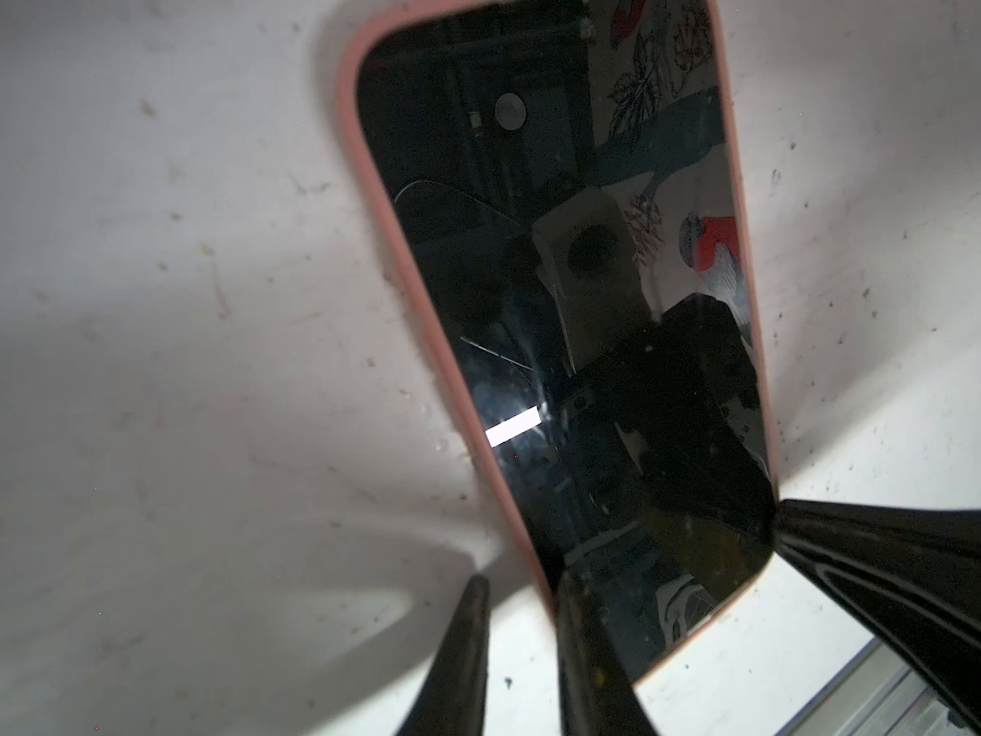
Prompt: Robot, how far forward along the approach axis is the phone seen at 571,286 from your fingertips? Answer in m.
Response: Approximately 0.022 metres.

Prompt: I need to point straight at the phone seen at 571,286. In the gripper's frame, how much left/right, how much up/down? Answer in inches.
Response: You'd move 0.5 inches to the right and 2.4 inches up.

